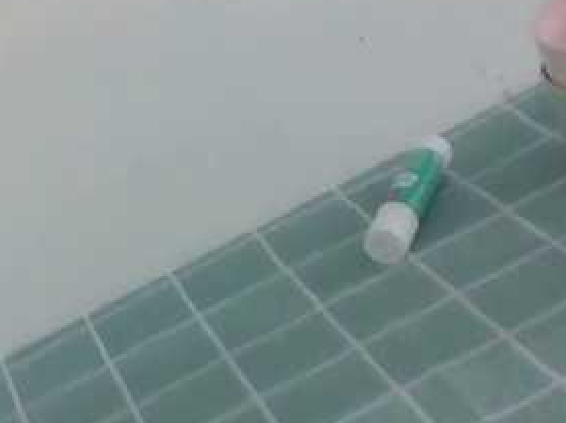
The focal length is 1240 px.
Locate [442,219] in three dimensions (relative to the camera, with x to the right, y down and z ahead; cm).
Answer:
(7.5, 0.4, 60.1)

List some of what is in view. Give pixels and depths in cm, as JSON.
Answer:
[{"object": "green-white tube", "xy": [407, 201], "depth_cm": 59.1}]

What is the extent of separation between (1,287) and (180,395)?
0.414ft

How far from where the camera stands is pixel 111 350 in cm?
60.2

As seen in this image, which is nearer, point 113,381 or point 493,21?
point 113,381

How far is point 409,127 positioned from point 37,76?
0.20 metres

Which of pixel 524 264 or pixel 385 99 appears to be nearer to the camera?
pixel 524 264

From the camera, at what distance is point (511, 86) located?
68.2 centimetres

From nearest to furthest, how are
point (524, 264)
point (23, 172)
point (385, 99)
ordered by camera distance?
1. point (524, 264)
2. point (23, 172)
3. point (385, 99)

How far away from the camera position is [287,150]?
64.7 cm

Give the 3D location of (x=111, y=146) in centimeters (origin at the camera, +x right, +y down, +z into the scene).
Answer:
(-8.4, -3.2, 60.9)

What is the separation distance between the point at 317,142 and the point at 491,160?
0.287ft

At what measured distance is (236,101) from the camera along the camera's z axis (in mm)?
625

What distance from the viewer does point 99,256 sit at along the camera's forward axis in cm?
63.1

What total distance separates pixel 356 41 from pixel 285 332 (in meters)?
0.16

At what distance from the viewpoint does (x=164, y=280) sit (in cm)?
64.1

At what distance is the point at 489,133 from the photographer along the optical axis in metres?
0.65

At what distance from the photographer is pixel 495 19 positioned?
66.2 centimetres
